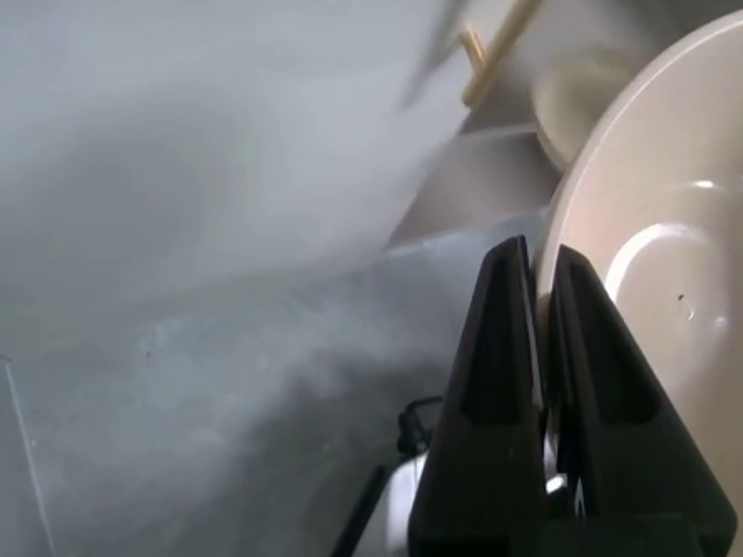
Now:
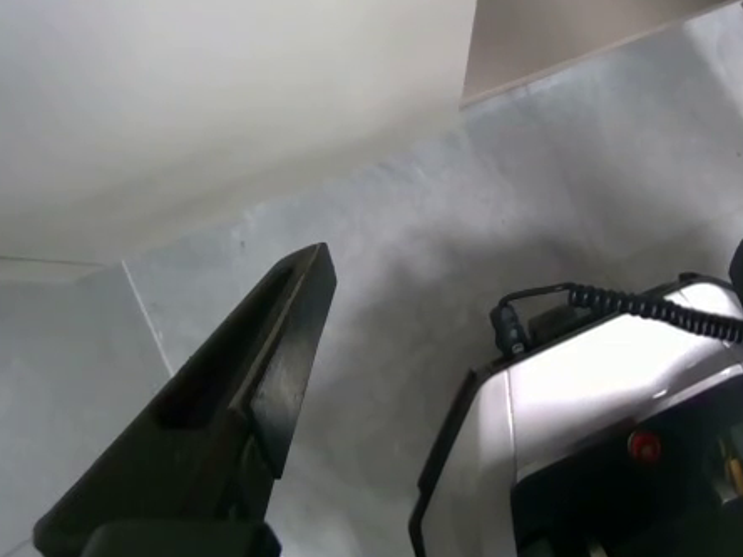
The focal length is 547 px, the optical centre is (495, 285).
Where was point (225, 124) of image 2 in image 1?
[221, 243]
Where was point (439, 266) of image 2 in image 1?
[337, 384]
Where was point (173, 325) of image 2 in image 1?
[50, 434]
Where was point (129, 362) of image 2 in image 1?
[4, 467]
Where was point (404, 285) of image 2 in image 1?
[303, 400]
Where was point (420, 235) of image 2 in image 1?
[323, 356]
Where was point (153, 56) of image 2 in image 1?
[222, 192]
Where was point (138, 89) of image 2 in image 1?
[193, 211]
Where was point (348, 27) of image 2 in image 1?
[344, 190]
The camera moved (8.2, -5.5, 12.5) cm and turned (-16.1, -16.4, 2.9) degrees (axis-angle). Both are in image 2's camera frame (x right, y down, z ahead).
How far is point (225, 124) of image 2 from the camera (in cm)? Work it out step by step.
Same point in image 1: (221, 243)
Lens distortion: small
Without the rotation = (221, 243) rotated by (16.1, 16.4, -2.9) degrees = (382, 102)
Disparity in x = 382 - 225 = 157 px
Pixels from centre = 382 - 495 = -113 px
Depth = (focal length * move right - pixels from centre * move ahead) / disparity = (547 * 8.2 - (-113) * 12.5) / 157 = (4485.4 - (-1412.5)) / 157 = 5897.9 / 157 = 37.6 cm
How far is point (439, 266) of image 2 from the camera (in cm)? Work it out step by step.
Same point in image 1: (337, 384)
Lens distortion: small
Without the rotation = (337, 384) rotated by (16.1, 16.4, -2.9) degrees = (501, 231)
Disparity in x = 501 - 439 = 62 px
Pixels from centre = 501 - 495 = 6 px
Depth = (focal length * move right - pixels from centre * move ahead) / disparity = (547 * 8.2 - 6 * 12.5) / 62 = (4485.4 - 75) / 62 = 4410.4 / 62 = 71.1 cm
